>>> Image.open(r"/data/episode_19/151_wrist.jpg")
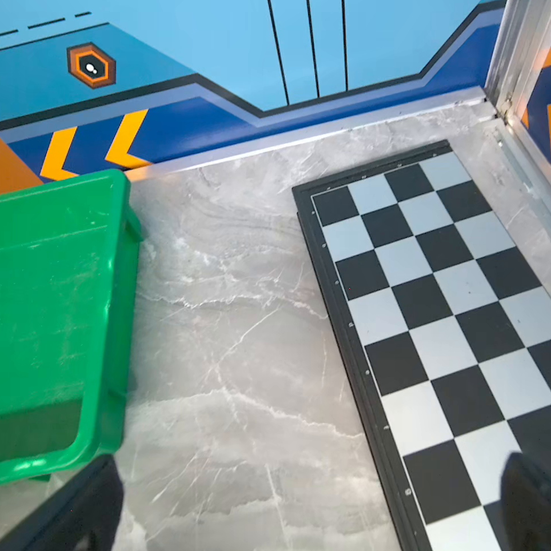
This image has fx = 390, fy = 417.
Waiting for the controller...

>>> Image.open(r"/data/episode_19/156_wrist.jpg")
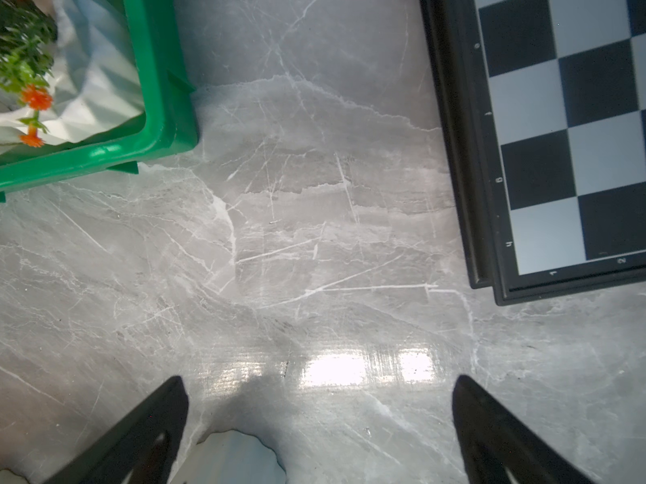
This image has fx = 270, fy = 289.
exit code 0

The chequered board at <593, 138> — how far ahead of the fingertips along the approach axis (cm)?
9.5
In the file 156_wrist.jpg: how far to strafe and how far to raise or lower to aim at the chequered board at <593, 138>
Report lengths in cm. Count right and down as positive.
15.0, -6.7
